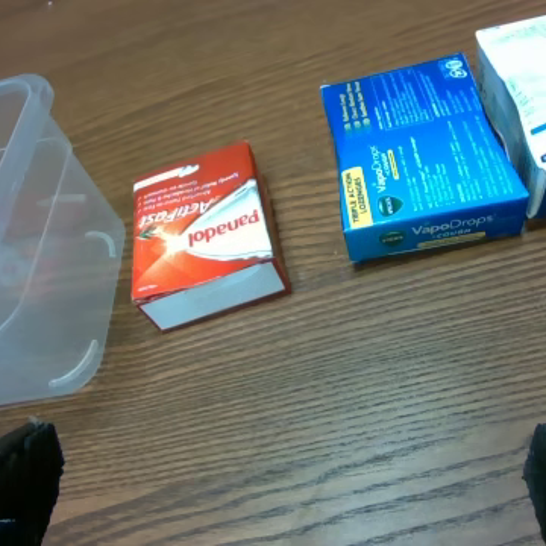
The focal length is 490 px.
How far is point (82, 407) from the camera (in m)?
0.239
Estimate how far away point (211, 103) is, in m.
0.355
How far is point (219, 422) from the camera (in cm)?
21.7
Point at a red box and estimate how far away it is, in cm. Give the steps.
Position in the image: (208, 267)
Endpoints: (134, 258), (270, 215)
Span in pixels = sqrt((270 - 134)^2 + (258 - 215)^2) = 143 px
Actual span ≈ 7.0 cm
Depth = focal length * actual span / span in pixels = 490 * 7.0 / 143 = 24.0 cm
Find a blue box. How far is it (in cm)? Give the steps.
Position in the image: (434, 194)
Endpoints: (340, 169), (497, 142)
Span in pixels = sqrt((497 - 340)^2 + (169 - 142)^2) = 159 px
Actual span ≈ 7.2 cm
Depth = focal length * actual span / span in pixels = 490 * 7.2 / 159 = 22.2 cm
